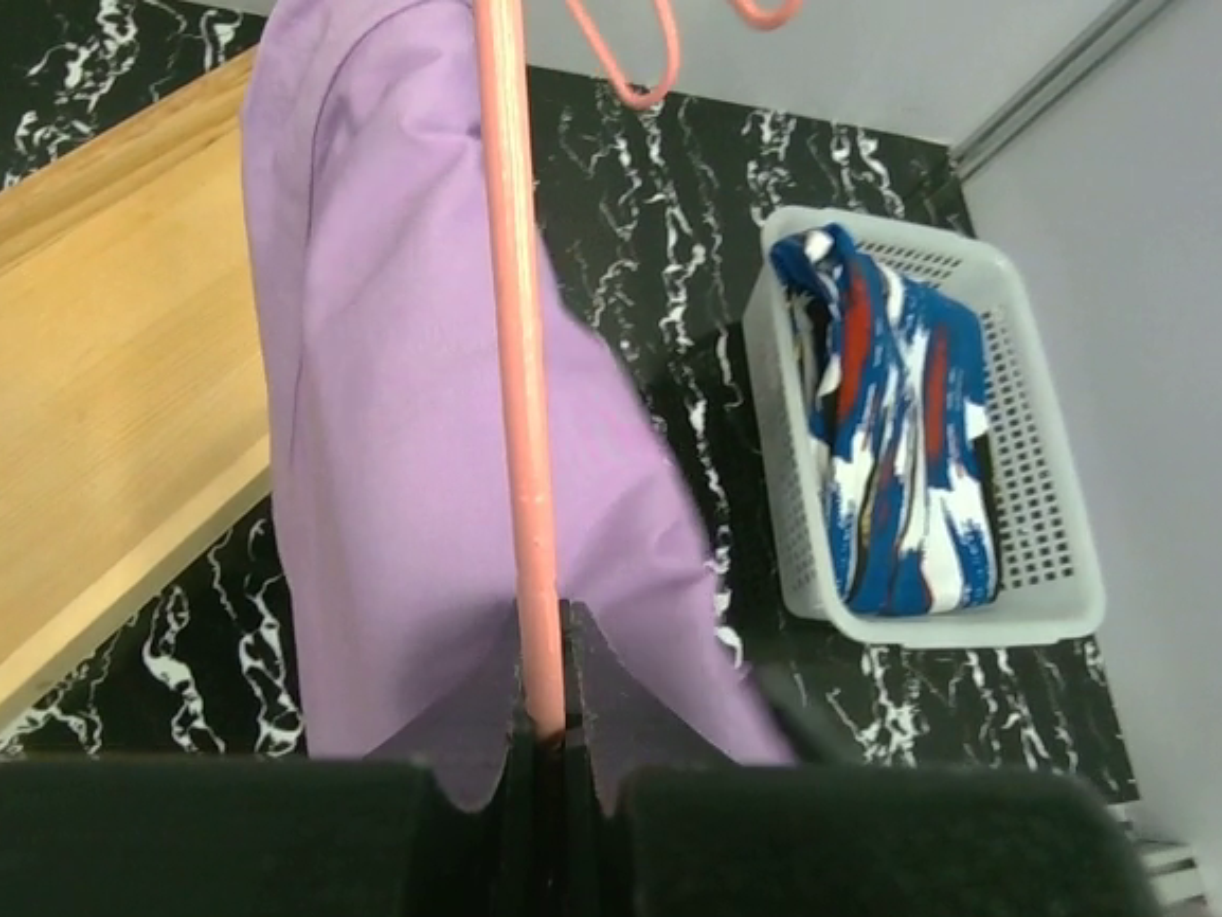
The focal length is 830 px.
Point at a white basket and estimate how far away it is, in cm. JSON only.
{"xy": [1053, 598], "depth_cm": 65.9}
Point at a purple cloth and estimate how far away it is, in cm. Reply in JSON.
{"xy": [365, 185], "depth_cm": 19.2}
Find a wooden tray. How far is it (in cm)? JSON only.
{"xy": [79, 424], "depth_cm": 52.1}
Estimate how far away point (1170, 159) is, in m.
0.728
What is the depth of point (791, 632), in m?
0.657
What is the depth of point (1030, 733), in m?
0.707
